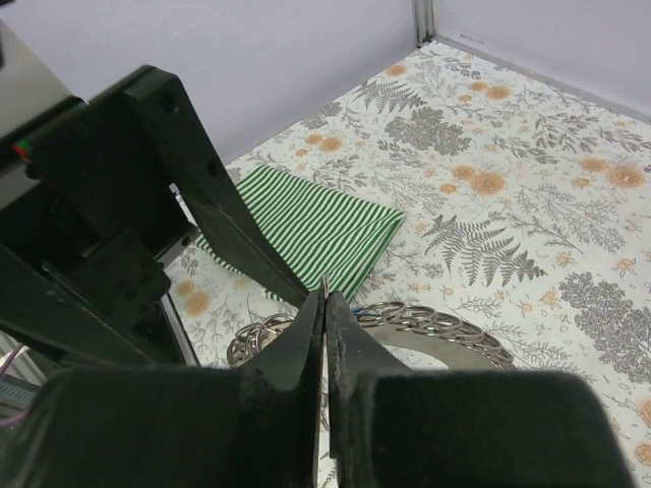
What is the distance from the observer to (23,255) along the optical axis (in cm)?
15.8

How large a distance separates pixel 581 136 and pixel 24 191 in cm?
66.9

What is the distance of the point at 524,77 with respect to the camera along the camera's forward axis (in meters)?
0.695

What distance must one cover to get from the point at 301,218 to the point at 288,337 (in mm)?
512

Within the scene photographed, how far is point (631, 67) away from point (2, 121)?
2.436ft

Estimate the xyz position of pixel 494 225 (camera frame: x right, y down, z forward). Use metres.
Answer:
(0.220, -0.031, 0.527)

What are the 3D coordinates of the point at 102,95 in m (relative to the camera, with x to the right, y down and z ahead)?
(-0.087, -0.059, 0.150)

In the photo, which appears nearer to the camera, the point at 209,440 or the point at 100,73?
the point at 209,440

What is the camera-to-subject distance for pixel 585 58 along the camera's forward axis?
0.625m

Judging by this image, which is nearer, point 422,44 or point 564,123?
point 564,123

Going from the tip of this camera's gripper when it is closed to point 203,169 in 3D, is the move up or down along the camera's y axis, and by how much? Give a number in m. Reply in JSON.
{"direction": "up", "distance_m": 0.053}

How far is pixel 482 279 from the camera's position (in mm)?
485

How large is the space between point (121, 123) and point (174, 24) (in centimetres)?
58.7

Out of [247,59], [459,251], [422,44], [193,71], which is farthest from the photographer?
[422,44]

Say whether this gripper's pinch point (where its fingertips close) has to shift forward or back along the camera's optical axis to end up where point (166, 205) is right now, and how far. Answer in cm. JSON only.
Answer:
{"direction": "forward", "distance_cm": 5.3}

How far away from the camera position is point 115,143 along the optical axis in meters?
0.160

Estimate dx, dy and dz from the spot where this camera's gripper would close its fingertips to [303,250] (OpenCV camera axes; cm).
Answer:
(-3.5, -1.6, 41.7)

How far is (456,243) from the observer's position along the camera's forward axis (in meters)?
0.524

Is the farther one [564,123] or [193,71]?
[193,71]

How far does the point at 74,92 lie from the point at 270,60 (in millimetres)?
334

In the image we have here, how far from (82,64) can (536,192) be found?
0.692m

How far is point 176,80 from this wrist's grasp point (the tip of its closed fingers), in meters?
0.104

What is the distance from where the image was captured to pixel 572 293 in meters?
0.447

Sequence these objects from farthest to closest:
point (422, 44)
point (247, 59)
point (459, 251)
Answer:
point (422, 44), point (247, 59), point (459, 251)

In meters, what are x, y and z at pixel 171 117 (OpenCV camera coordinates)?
(-0.063, -0.052, 0.158)

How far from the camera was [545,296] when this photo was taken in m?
0.453

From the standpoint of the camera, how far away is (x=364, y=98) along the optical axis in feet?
2.532
